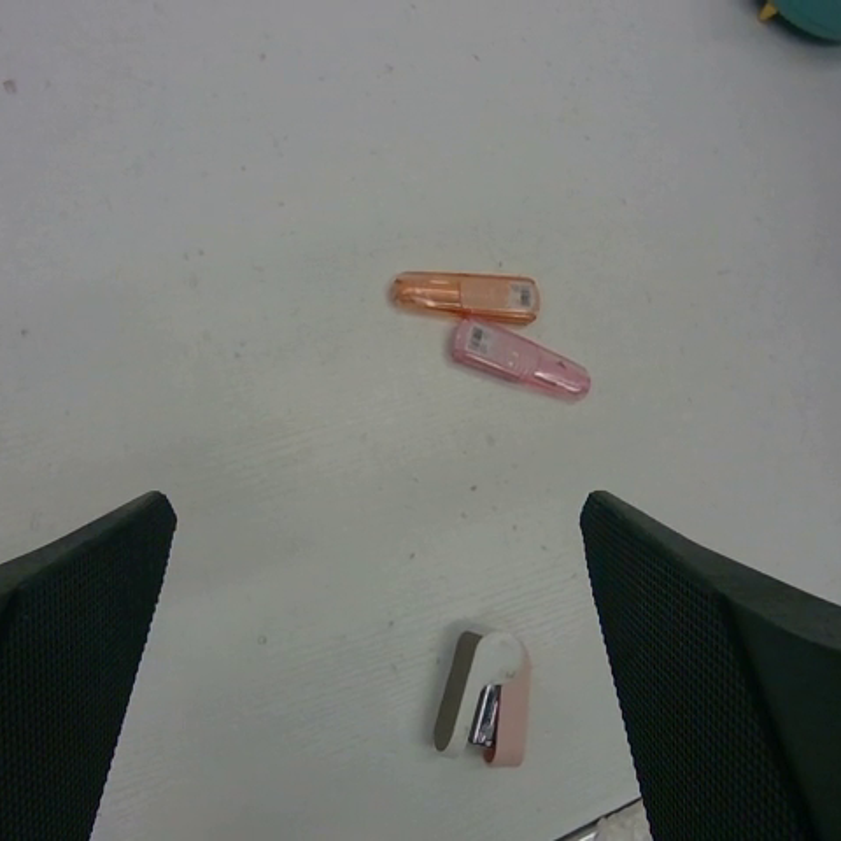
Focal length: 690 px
Give me the depth of the orange highlighter at pixel (x=507, y=298).
A: 38.6 cm B: 373.4 cm C: 175.3 cm D: 82.3 cm
-> A
Give me a length estimate for the pink highlighter at pixel (x=487, y=349).
A: 8.5 cm B: 18.7 cm
-> A
Measure the width of the pink highlighter at pixel (x=487, y=349) from the image.
A: 4.0 cm B: 2.5 cm C: 6.4 cm
-> B
